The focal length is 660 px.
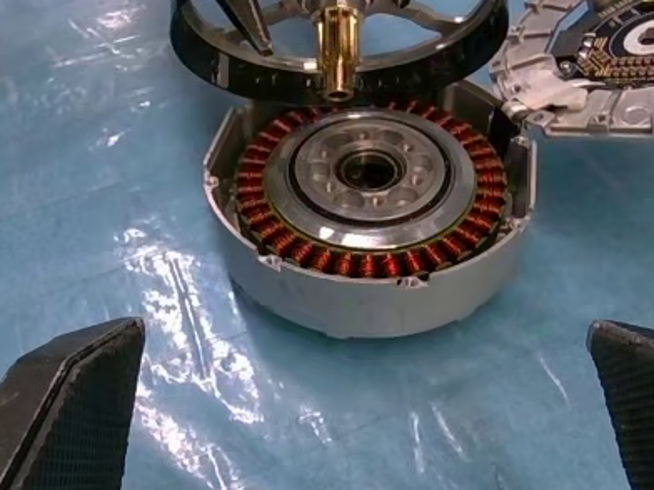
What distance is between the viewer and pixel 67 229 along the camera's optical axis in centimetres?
21.9

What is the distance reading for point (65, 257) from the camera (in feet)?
0.69

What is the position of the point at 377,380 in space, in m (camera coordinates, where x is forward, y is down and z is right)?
(0.181, 0.038, 0.014)

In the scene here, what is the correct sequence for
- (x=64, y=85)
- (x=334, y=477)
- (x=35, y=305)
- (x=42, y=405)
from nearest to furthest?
(x=42, y=405), (x=334, y=477), (x=35, y=305), (x=64, y=85)

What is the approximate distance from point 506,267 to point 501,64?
0.231 feet

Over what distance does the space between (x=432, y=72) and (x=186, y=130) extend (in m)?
0.10

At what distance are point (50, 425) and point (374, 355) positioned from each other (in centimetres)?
12.8

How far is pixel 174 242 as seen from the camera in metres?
0.21

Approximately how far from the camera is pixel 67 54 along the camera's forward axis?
0.28 metres

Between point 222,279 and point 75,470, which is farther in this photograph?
point 222,279

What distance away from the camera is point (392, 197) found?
183 millimetres

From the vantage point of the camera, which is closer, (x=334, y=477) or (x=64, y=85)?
(x=334, y=477)

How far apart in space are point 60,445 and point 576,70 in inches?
7.24

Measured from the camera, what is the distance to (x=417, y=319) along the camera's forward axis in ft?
0.56

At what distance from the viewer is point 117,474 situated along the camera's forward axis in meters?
0.09

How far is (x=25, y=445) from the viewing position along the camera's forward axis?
0.205 ft

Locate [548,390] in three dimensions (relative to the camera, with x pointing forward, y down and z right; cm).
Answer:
(17.4, 3.8, 5.8)

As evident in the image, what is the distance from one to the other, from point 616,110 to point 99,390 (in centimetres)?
15.7

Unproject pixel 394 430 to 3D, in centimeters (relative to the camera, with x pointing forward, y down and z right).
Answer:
(17.3, 4.9, 1.8)

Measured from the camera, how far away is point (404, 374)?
0.594 feet

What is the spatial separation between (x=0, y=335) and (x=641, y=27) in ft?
0.69

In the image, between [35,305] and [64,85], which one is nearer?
[35,305]

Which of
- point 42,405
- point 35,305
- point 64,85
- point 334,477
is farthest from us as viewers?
point 64,85
